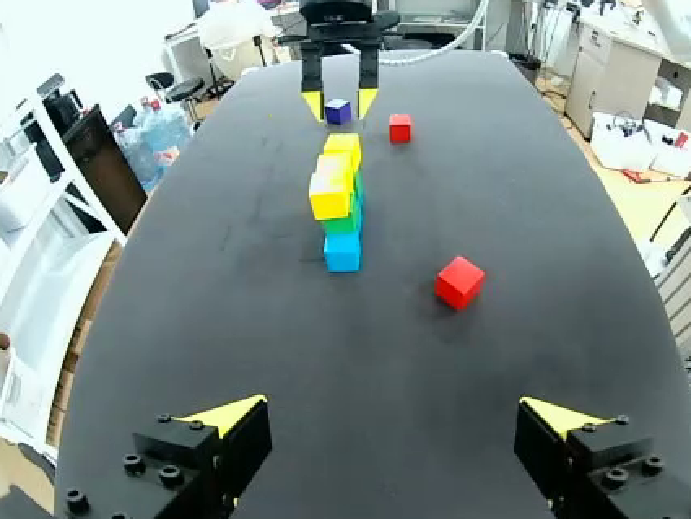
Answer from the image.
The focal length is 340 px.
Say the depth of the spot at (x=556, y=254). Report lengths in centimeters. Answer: 31 cm
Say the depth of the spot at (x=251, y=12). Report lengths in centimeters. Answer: 164 cm
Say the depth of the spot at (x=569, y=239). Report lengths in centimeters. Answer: 32 cm
